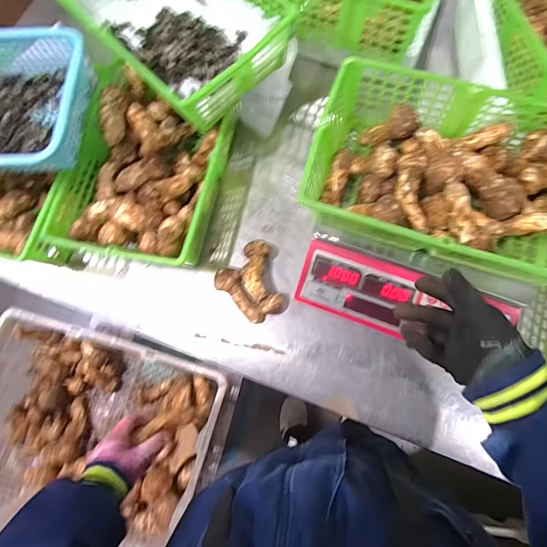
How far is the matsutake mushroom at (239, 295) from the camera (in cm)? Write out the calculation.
Endpoints: (221, 268), (253, 323)
Actual span ≈ 10.0 cm
Span in the image = √((253 − 221)² + (323 − 268)²) = 64 px
Focal length ≈ 360 px
Depth = focal length × actual span / span in the image = 360 × 10.0 / 64 = 56.2 cm
